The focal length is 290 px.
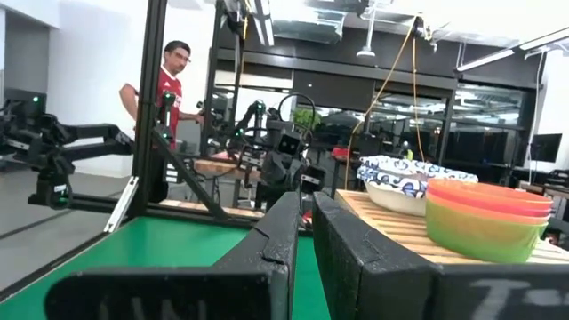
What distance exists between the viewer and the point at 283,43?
4284 millimetres

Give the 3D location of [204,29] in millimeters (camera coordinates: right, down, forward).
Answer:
(-1011, -1677, 3745)

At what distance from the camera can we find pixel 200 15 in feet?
12.279

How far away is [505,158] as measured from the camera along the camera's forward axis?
4370 mm

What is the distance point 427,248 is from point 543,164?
13.168 ft

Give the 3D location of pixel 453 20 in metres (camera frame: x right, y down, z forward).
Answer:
(2.262, -1.840, 3.822)

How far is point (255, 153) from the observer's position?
2.019 feet

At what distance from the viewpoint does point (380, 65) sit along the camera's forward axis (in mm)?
4377

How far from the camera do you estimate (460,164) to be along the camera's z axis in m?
4.402

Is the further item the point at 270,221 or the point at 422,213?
the point at 422,213

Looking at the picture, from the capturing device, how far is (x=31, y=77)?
337.2 centimetres

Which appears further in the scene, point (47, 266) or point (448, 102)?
point (448, 102)

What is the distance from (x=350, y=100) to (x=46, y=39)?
4005 millimetres

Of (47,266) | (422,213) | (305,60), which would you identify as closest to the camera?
(422,213)

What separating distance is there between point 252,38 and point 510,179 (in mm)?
4059

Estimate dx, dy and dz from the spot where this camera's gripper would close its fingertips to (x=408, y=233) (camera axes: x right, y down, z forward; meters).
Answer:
(0.142, 0.071, 0.245)

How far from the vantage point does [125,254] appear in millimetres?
546

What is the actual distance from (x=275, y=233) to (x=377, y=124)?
4.634 metres

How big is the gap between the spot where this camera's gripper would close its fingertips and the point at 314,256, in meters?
0.575

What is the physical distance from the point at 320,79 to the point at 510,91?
2.893 meters

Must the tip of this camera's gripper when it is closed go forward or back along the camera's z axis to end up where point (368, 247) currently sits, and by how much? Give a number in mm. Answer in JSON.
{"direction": "back", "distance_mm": 42}

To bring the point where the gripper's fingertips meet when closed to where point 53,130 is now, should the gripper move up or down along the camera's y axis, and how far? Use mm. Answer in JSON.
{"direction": "up", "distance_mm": 91}

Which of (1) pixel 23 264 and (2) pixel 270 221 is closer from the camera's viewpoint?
(2) pixel 270 221

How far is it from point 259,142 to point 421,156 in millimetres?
4333

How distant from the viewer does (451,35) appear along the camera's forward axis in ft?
13.729

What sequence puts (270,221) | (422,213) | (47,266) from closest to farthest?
(270,221) < (422,213) < (47,266)

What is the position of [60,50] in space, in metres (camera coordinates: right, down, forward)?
(-2.735, -1.341, 3.532)
